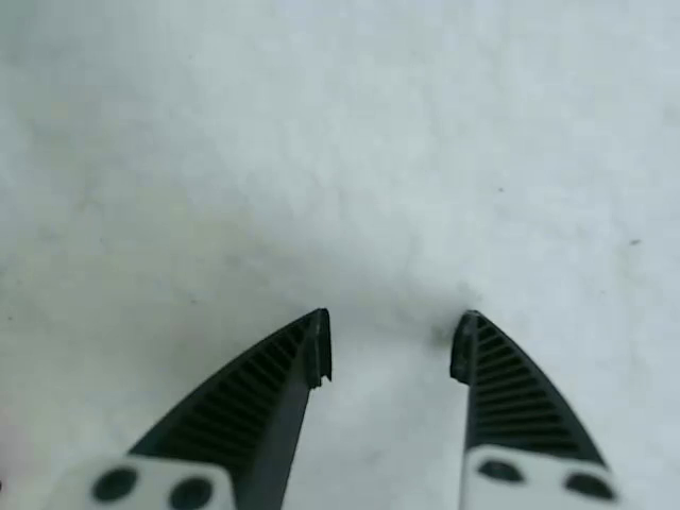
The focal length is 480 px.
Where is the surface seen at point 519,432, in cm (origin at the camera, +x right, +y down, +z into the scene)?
(2.9, 3.1, 8.4)

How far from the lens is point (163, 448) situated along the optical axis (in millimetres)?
81

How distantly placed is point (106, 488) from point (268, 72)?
0.082m

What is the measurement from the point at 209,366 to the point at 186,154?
0.055 metres

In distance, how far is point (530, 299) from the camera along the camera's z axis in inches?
4.54

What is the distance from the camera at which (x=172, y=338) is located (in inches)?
4.90

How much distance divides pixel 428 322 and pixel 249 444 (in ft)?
0.178

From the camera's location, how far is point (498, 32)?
98 mm

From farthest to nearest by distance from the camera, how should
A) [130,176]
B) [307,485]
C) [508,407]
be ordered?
[307,485] > [130,176] > [508,407]

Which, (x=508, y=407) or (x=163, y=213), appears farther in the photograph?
(x=163, y=213)

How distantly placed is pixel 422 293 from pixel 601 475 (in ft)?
0.177

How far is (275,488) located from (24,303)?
0.083m

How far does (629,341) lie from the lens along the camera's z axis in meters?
0.117

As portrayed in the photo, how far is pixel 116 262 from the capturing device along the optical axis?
0.119 meters

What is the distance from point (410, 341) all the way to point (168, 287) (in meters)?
0.062

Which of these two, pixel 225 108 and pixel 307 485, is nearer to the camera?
pixel 225 108

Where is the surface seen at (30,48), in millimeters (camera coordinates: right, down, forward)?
(-70, -45, 104)

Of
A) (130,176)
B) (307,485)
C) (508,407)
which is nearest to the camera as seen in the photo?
(508,407)

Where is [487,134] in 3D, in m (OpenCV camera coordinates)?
(0.029, -0.026, 0.104)

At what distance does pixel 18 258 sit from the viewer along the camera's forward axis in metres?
0.120

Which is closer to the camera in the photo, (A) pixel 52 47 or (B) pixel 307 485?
(A) pixel 52 47

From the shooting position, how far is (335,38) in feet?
0.328

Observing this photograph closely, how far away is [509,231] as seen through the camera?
11.0 cm
